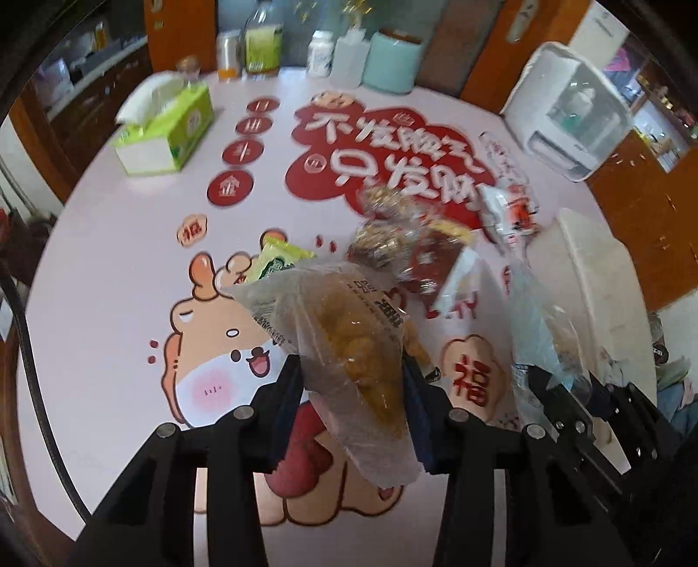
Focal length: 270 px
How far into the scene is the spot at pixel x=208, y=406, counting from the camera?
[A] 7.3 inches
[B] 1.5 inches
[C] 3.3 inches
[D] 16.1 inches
A
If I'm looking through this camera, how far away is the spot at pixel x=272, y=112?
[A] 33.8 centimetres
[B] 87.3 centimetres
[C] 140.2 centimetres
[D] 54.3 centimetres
A
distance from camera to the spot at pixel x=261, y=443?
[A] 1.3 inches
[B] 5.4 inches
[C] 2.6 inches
C
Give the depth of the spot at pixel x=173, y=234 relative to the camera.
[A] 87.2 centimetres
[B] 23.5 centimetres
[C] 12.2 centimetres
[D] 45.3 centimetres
B
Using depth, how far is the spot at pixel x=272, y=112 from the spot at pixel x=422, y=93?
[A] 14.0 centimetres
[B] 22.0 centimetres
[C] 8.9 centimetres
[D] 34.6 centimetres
D
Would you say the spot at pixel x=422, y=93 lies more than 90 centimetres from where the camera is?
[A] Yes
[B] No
B
